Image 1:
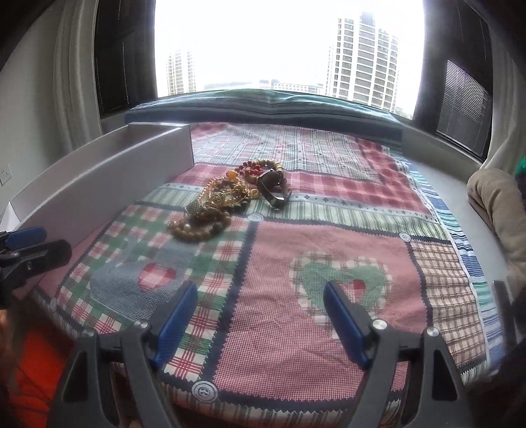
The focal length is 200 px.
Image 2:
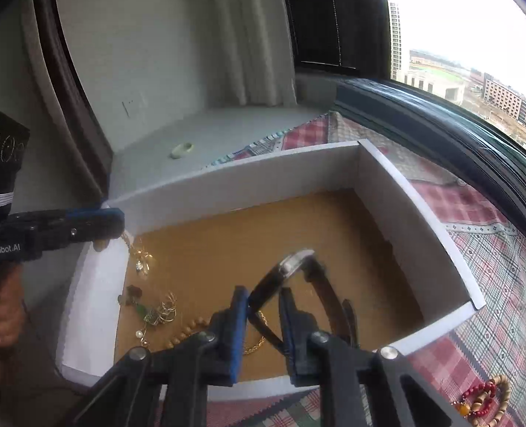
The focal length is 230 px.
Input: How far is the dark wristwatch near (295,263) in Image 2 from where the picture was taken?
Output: 11.7 centimeters.
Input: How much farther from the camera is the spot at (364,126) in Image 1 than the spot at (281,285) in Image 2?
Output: 47.7 centimeters.
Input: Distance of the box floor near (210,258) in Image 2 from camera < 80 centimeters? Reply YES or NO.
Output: YES.
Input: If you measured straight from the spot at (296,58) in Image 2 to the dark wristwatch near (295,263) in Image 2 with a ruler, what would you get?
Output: 104.9 centimeters.
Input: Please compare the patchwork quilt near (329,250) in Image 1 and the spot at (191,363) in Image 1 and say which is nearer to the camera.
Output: The spot at (191,363) in Image 1.
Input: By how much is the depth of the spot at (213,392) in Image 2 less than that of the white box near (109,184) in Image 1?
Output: 13.6 centimeters.
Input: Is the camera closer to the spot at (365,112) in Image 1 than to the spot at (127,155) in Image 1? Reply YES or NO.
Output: NO.
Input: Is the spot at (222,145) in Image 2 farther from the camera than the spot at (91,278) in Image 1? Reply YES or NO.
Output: YES.
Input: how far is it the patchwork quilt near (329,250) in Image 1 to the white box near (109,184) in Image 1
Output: 35.9 centimeters.
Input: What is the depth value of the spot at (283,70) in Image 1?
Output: 64.8 centimeters.
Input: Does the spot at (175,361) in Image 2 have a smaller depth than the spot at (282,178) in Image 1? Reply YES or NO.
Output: YES.
